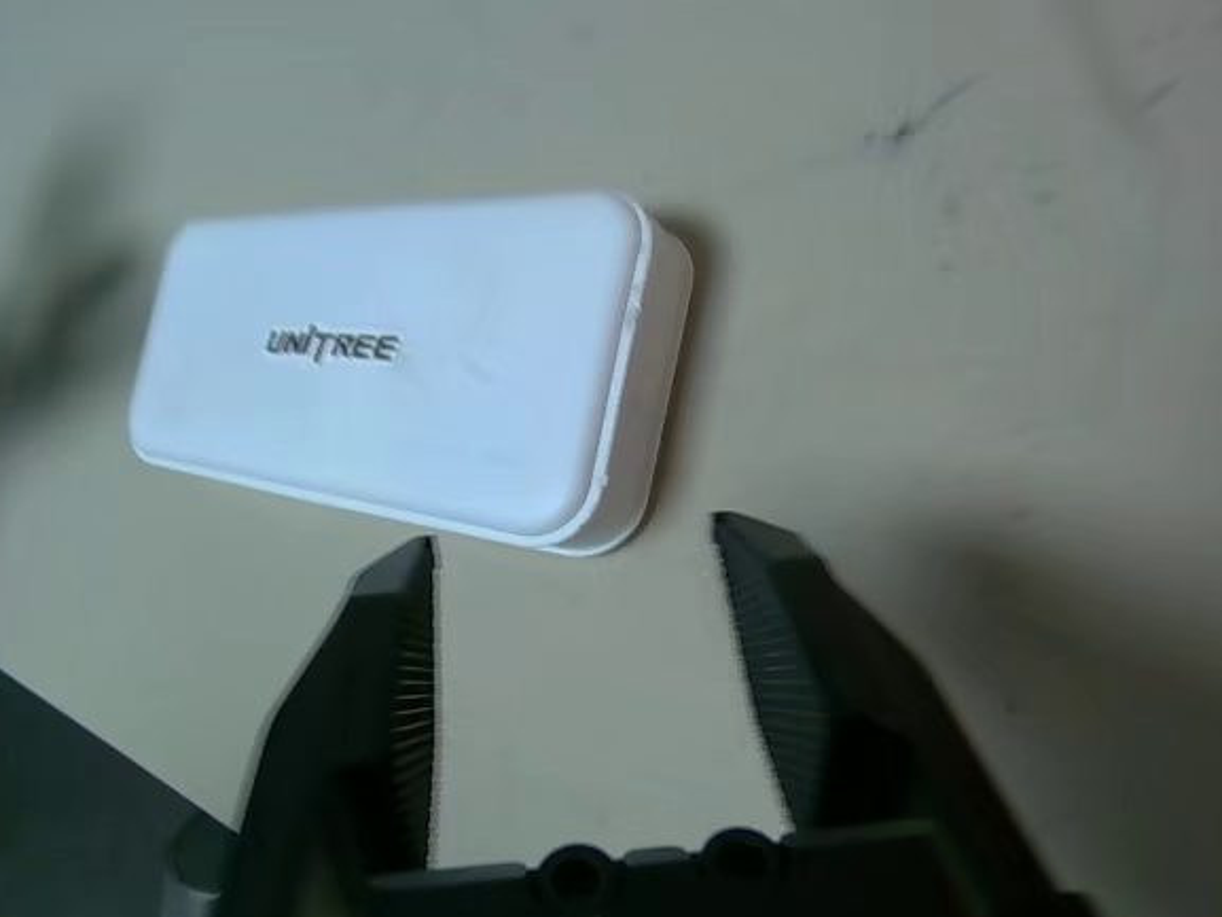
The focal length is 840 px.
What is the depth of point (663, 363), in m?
0.220
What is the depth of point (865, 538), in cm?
19.4
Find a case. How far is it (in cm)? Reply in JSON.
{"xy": [414, 371], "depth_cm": 24.9}
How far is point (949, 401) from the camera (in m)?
0.189
